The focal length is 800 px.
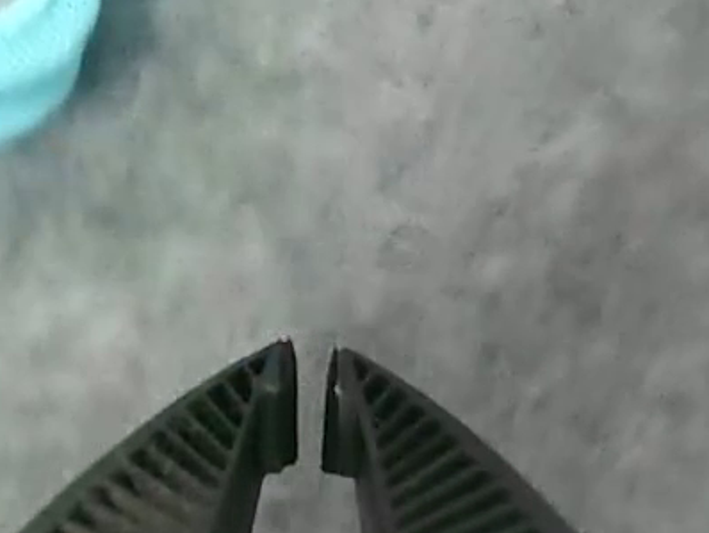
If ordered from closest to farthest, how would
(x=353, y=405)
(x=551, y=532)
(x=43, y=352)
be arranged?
(x=551, y=532) < (x=353, y=405) < (x=43, y=352)

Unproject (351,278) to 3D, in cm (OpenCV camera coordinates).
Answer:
(0.0, 0.2, 14.5)

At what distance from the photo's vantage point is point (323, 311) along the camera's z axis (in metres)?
0.14

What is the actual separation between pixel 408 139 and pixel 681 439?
2.95 inches

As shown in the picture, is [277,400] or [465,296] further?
[465,296]

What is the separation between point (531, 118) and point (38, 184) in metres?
0.09

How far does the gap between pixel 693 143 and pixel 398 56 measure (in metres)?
0.06

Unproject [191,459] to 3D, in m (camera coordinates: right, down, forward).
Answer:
(-0.021, 0.024, 0.103)

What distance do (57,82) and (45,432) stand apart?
0.06 meters

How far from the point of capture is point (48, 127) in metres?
0.14

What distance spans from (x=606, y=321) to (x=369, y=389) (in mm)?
55

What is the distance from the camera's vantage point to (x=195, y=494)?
97 millimetres

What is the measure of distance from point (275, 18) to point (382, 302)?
0.06 metres

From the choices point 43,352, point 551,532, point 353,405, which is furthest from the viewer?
point 43,352

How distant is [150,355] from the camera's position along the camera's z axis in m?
0.14

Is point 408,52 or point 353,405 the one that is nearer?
point 353,405

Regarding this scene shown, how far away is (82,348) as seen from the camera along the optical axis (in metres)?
0.14

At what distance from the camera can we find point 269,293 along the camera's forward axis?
5.64 inches

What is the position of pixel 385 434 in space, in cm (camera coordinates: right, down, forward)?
(0.4, 2.3, 11.0)

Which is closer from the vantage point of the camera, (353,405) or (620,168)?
(353,405)

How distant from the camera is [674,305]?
0.15 meters

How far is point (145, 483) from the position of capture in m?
0.10

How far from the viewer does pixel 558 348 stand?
14.8cm
